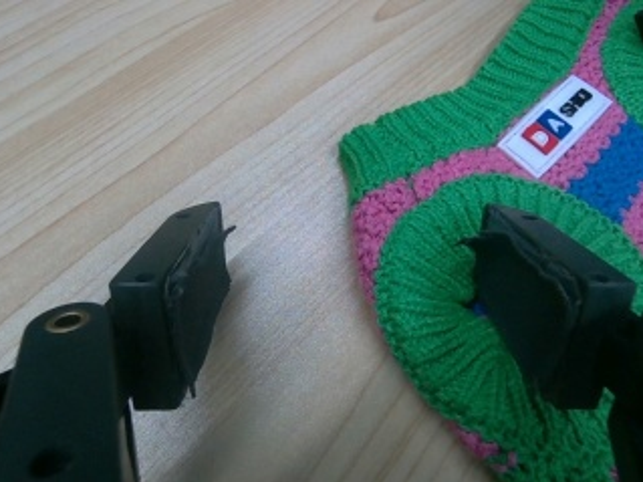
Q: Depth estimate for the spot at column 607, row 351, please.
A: ~65mm
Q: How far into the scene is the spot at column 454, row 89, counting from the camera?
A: ~131mm
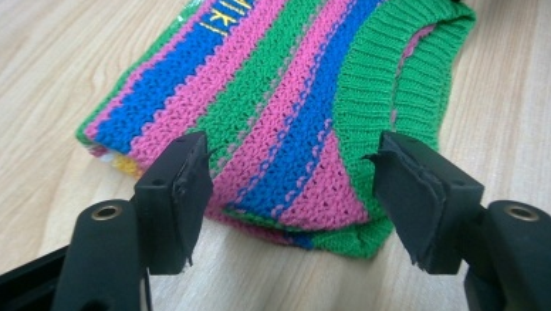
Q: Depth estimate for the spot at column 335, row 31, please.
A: ~144mm
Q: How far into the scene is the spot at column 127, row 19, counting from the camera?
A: ~192mm
